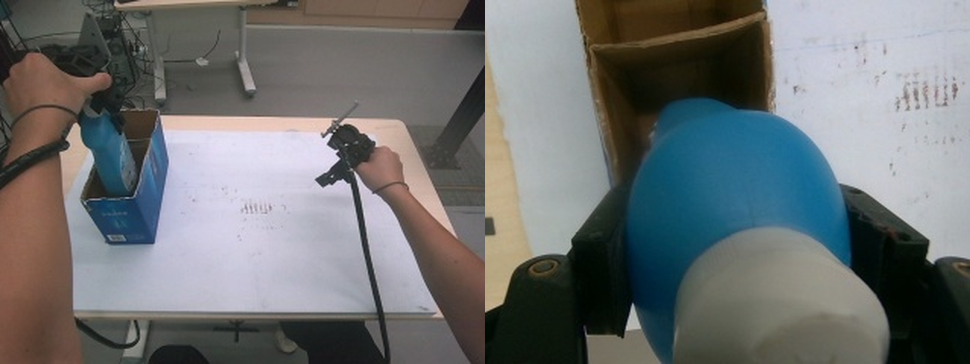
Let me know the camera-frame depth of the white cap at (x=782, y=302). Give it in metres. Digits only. 0.049
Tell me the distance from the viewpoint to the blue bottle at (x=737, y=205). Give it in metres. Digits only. 0.069
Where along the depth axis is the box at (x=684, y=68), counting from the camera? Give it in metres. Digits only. 0.331
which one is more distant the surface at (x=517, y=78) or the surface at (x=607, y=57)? surface at (x=517, y=78)
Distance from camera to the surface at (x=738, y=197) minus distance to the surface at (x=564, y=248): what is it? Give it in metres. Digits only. -0.299
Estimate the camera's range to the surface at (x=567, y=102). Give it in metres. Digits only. 0.329
